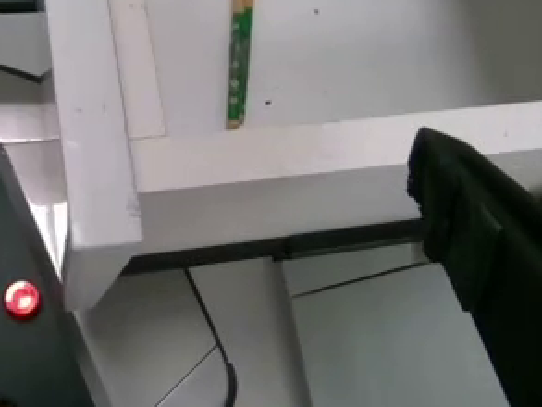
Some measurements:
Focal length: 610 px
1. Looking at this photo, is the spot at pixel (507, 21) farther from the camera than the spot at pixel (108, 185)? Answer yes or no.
Yes
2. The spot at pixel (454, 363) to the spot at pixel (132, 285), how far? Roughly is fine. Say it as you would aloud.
Twenty-one centimetres
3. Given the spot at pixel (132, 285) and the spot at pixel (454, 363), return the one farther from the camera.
The spot at pixel (132, 285)
